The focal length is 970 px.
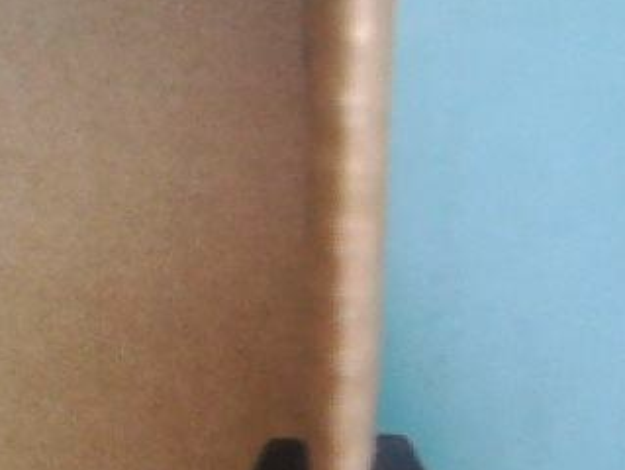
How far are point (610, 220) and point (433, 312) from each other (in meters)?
0.058

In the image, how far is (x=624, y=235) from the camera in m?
0.282

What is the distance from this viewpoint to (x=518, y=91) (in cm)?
28.6

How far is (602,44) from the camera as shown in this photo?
0.941 ft

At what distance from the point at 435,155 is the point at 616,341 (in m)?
0.075

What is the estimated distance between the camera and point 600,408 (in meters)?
0.276

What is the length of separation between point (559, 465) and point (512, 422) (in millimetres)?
18

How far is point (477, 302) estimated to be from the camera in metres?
0.280

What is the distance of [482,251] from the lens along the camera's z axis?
0.282 metres

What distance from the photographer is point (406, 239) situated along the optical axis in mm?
282

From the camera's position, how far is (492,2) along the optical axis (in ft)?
0.947

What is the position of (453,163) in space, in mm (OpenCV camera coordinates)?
(42, -21, 284)

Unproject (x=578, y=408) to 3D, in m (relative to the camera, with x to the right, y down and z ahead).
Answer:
(0.076, 0.050, 0.276)
